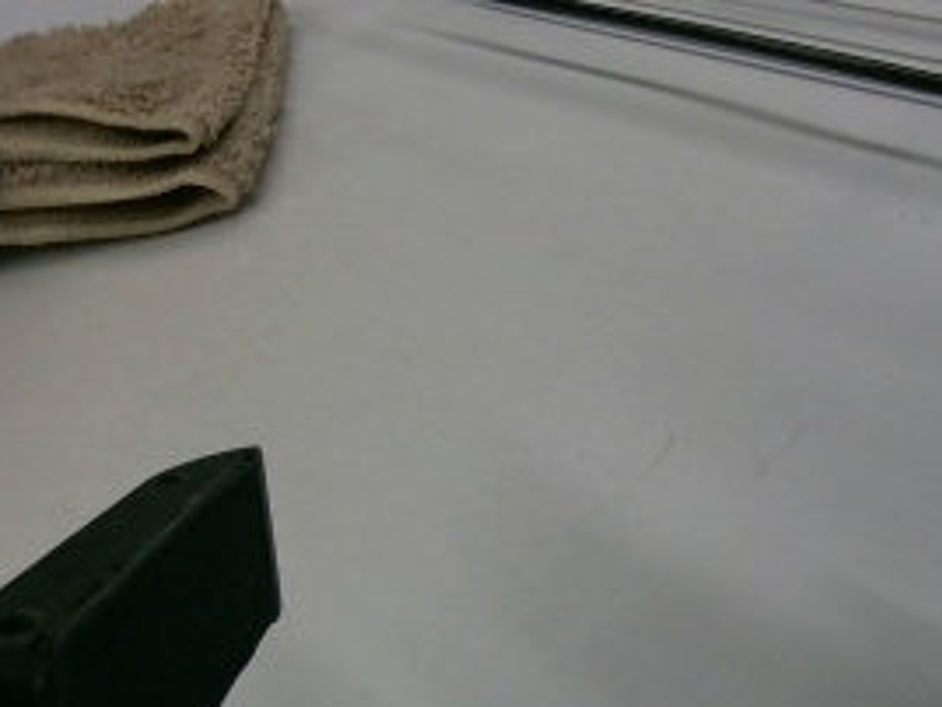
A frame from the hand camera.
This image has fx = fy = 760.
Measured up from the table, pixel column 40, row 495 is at 0 inches.
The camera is 5 inches above the table.
